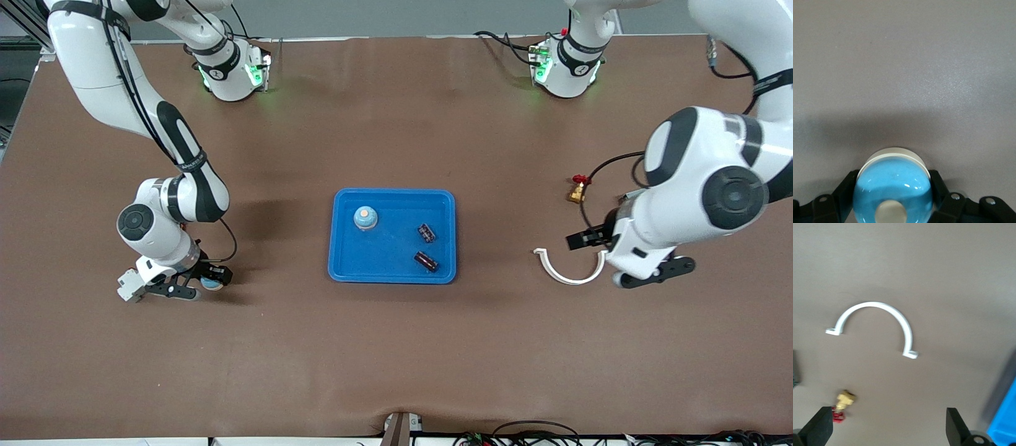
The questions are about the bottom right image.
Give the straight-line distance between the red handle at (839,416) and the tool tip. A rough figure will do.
~370 mm.
